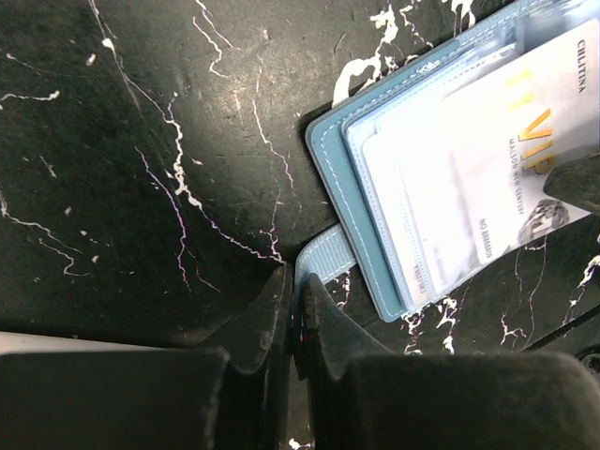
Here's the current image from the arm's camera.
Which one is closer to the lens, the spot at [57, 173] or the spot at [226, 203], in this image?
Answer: the spot at [57, 173]
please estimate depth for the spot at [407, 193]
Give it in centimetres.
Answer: roughly 14.1 cm
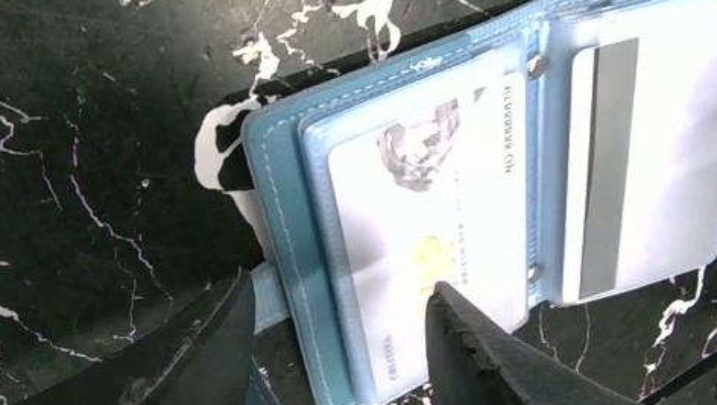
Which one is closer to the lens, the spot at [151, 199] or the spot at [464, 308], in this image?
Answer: the spot at [464, 308]
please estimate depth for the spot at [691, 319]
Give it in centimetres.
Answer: roughly 28.6 cm
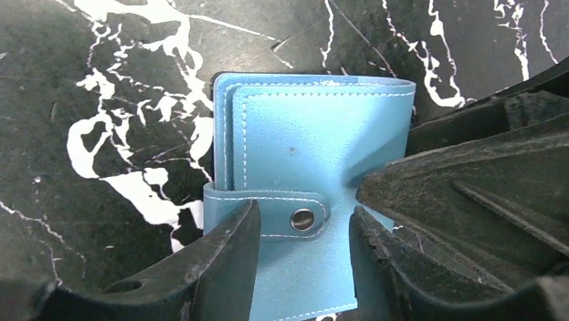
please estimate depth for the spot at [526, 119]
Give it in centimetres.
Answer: roughly 14.1 cm
